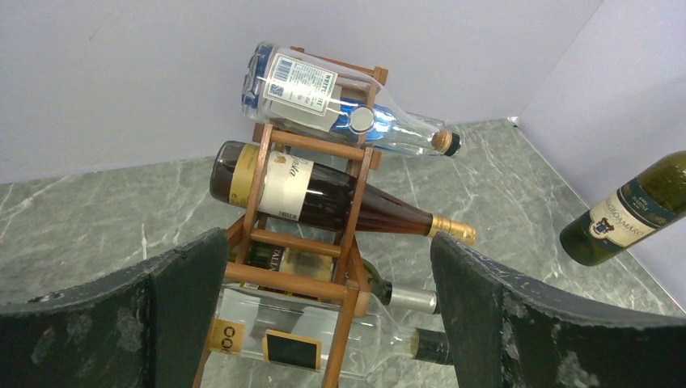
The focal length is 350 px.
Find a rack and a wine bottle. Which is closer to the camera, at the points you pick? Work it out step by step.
Rack: at (344, 290), depth: about 26.0 cm
Wine bottle: at (644, 206), depth: about 46.9 cm
Comparison: 26.0 < 46.9
Answer: rack
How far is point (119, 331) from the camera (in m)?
0.07
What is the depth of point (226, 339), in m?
0.29
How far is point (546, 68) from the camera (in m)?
0.78
